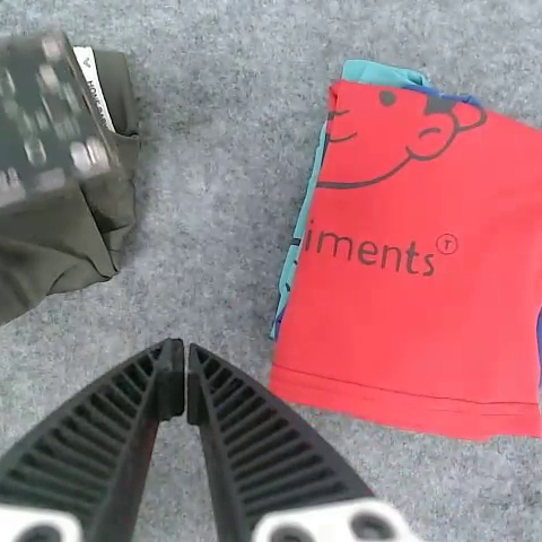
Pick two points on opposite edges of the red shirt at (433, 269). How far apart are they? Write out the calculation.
True size ≈ 16.9 cm
Opposite edges: (401, 426), (468, 105)
Apparent size = √((468 − 401)² + (426 − 105)²) = 328 px
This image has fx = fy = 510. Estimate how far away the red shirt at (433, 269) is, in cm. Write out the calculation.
Depth = focal length × true size / apparent size = 510 × 16.9 / 328 = 26.3 cm
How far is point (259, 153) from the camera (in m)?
0.31
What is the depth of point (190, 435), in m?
0.29
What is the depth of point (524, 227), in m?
0.27
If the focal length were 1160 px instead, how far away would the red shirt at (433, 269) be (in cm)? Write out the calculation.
Depth = focal length × true size / apparent size = 1160 × 16.9 / 328 = 59.8 cm
